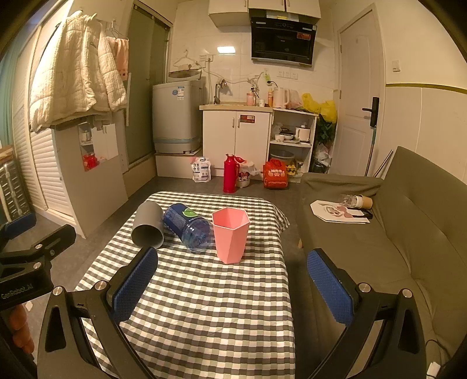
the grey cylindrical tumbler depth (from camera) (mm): 377
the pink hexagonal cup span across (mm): 56
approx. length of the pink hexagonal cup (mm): 107
